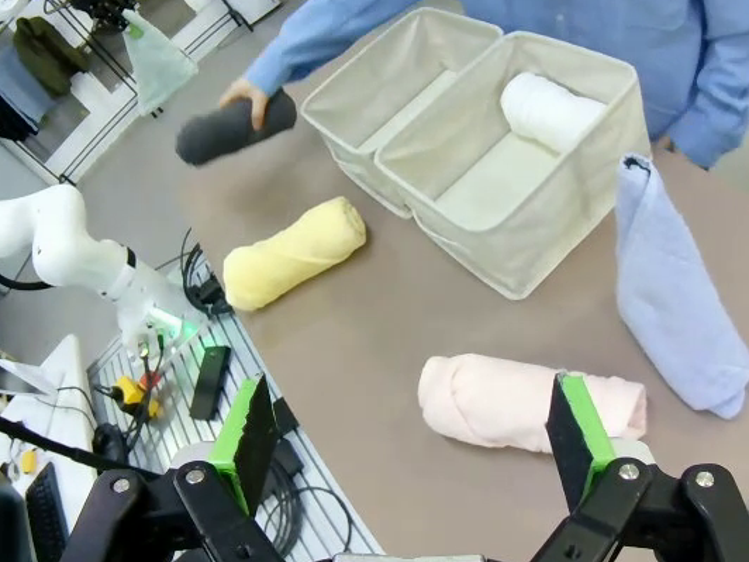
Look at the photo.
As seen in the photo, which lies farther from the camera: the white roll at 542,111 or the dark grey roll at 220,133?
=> I think the dark grey roll.
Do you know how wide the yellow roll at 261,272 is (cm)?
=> About 7.5cm, judging by the image.
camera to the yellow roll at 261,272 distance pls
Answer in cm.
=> Looks like 72.0cm.
